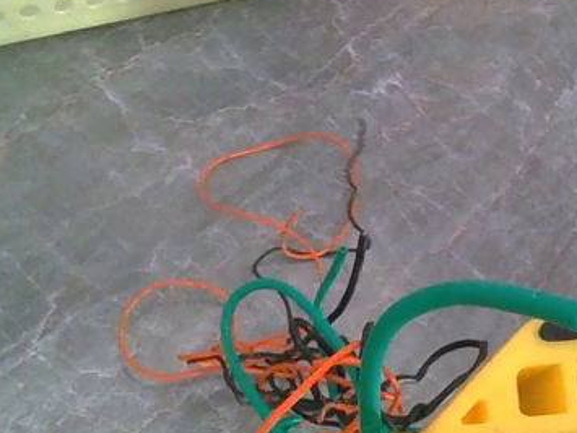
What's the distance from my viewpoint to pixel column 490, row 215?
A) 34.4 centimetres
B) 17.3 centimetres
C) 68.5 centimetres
A

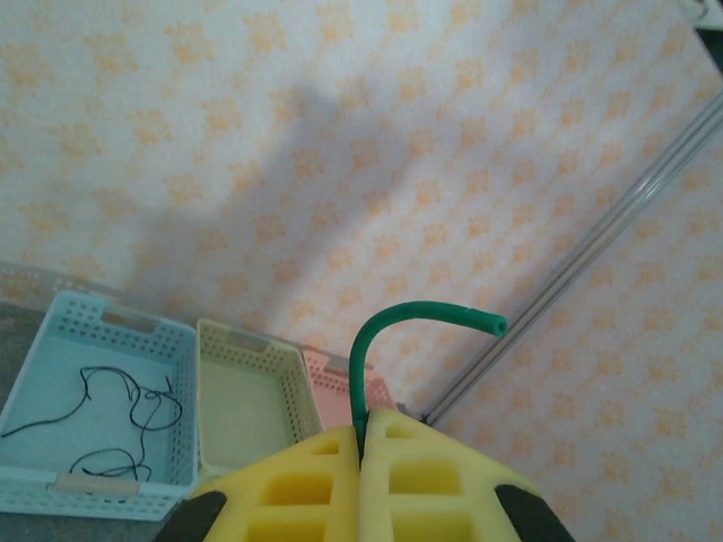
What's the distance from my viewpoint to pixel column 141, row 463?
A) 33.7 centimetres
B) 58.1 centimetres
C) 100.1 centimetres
B

